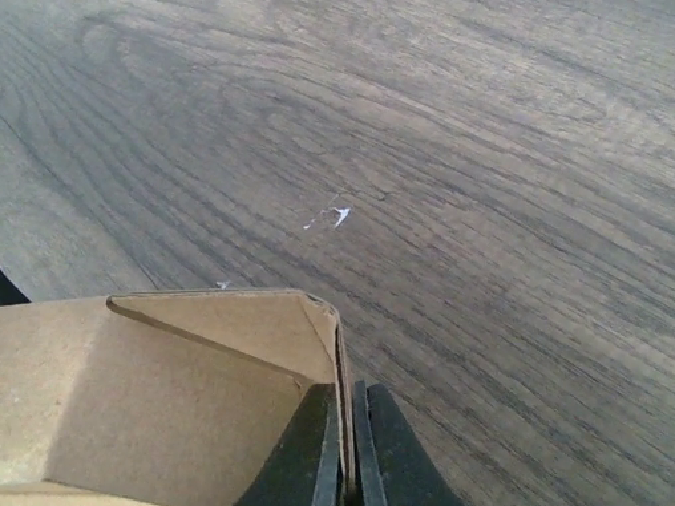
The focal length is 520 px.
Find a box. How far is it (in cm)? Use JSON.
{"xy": [156, 397], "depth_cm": 8.2}
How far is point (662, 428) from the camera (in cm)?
17.1
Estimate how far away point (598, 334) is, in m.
0.192
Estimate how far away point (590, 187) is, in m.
0.225
